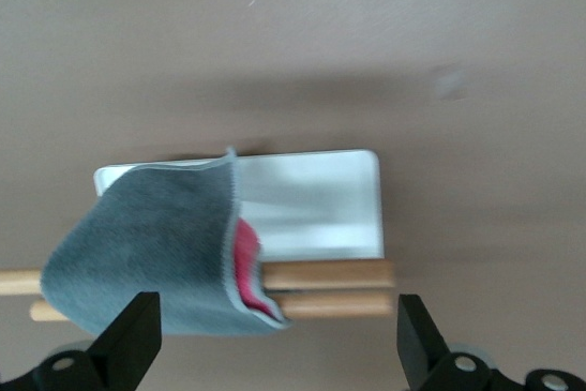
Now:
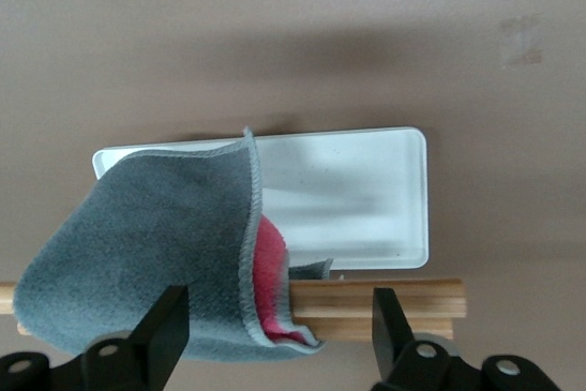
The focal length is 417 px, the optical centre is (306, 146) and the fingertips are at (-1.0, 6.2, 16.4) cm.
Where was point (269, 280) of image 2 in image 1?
[246, 259]
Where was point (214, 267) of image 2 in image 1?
[203, 248]
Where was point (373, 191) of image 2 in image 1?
[334, 202]
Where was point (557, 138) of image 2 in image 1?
[480, 159]
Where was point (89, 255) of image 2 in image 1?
[103, 243]
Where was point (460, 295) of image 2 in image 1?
[387, 266]
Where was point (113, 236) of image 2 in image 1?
[121, 228]
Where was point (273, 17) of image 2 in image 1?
[252, 60]
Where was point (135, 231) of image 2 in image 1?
[140, 225]
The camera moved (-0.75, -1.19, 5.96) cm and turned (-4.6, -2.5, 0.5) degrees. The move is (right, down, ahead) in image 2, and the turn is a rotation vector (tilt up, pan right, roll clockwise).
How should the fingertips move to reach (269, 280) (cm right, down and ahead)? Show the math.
In image 1: (246, 259)
Lens distortion: small
With the camera's turn undone = (246, 259) rotated by (4.6, 2.5, -0.5) degrees = (266, 224)
Shift in y = 224 - 280 = -56 px
Pixels from centre = 224 - 146 = 78 px
Depth = (focal length * move down - pixels from centre * move ahead) / shift = (417 * (-1.19) - 78 * 5.96) / (-56) = (-496.23 - 464.88) / (-56) = -961.11 / (-56) = 17.2 cm
Right of the camera = (x - centre x) * depth / focal length = (269 - 306) * 17.2 / 417 = -1.5 cm
Down from the camera = (y - centre y) * depth / focal length = (280 - 146) * 17.2 / 417 = 5.5 cm
Offset = (right, down, depth) - fingertips = (-1.5, 5.5, 17.2) - (-1.0, 6.2, 16.4) = (-0.5, -0.7, 0.8) cm
Between the fingers? maybe
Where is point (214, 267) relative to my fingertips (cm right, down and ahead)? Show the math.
In image 1: (203, 248)
Lens distortion: small
With the camera's turn undone = (203, 248) rotated by (4.6, 2.5, -0.5) degrees = (224, 213)
Shift in y = 213 - 267 = -54 px
Pixels from centre = 213 - 146 = 67 px
Depth = (focal length * move down - pixels from centre * move ahead) / shift = (417 * (-1.19) - 67 * 5.96) / (-54) = (-496.23 - 399.32) / (-54) = -895.55 / (-54) = 16.6 cm
Right of the camera = (x - centre x) * depth / focal length = (214 - 306) * 16.6 / 417 = -3.7 cm
Down from the camera = (y - centre y) * depth / focal length = (267 - 146) * 16.6 / 417 = 4.8 cm
Offset = (right, down, depth) - fingertips = (-3.7, 4.8, 16.6) - (-1.0, 6.2, 16.4) = (-2.7, -1.4, 0.2) cm
Between the fingers? maybe
